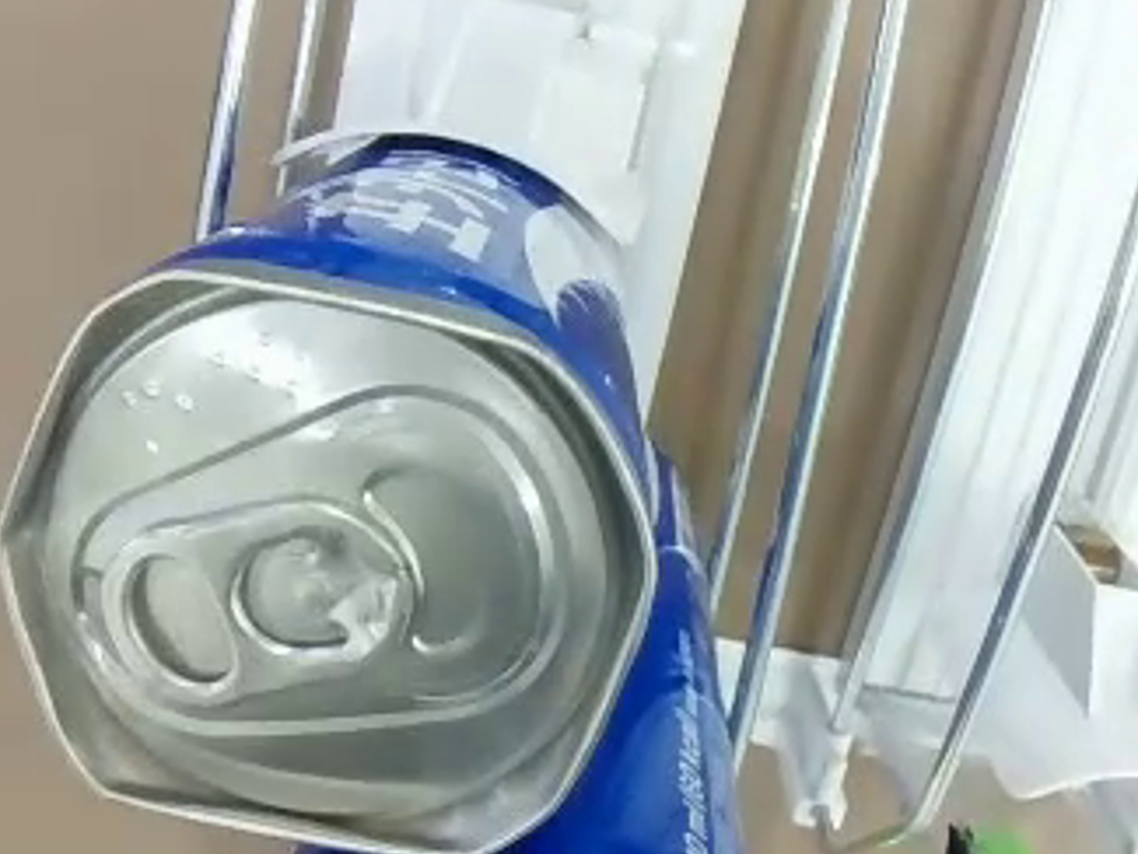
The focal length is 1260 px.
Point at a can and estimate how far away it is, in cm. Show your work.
Location: (334, 558)
Edge pixels: (41, 419), (647, 548)
Size in pixels = √((647 - 41)² + (548 - 419)²) = 620 px
True size ≈ 4.7 cm
Distance = focal length × true size / size in pixels = 1260 × 4.7 / 620 = 9.6 cm
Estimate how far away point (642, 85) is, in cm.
20.7
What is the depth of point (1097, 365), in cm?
22.4
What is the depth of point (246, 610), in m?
0.094
